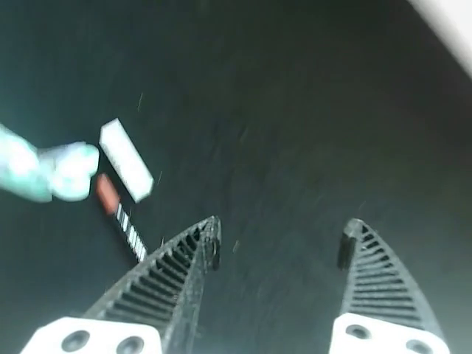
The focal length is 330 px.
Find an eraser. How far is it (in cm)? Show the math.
Position in the image: (125, 160)
Edges: (104, 124), (147, 195)
Apparent size = sqrt((147 - 104)^2 + (195 - 124)^2) = 83 px
Actual size ≈ 7.6 cm
Depth = focal length * actual size / apparent size = 330 * 7.6 / 83 = 30.2 cm
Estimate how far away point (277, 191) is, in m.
0.337
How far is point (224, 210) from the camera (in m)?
0.321
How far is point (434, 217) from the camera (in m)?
0.378
